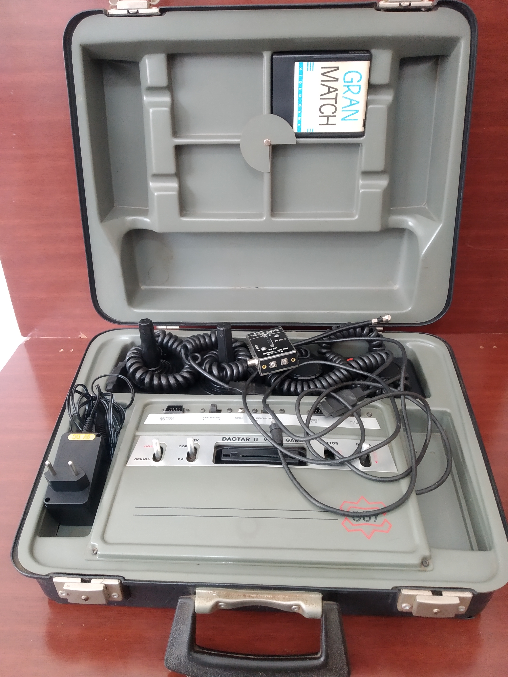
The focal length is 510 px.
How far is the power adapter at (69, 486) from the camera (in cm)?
46.5
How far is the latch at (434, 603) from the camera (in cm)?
37.6
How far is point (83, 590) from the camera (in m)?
0.383
